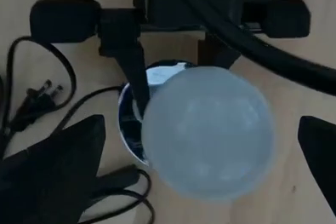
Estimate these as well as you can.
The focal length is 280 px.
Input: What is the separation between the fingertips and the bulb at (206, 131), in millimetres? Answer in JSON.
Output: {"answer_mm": 13}
